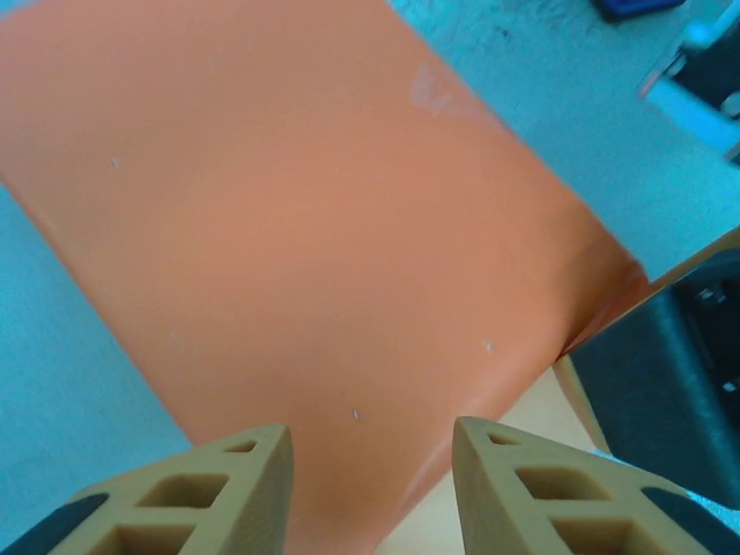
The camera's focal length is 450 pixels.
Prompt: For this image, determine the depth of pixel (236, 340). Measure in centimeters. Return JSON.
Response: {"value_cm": 13.5}

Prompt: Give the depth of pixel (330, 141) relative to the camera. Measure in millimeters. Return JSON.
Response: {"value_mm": 154}

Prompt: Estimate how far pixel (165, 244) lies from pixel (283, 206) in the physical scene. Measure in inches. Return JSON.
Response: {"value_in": 1.5}

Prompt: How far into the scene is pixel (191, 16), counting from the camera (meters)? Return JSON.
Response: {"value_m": 0.161}

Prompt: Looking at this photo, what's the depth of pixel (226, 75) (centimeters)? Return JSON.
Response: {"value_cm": 15.6}

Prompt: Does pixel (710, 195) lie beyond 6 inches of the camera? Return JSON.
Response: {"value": true}

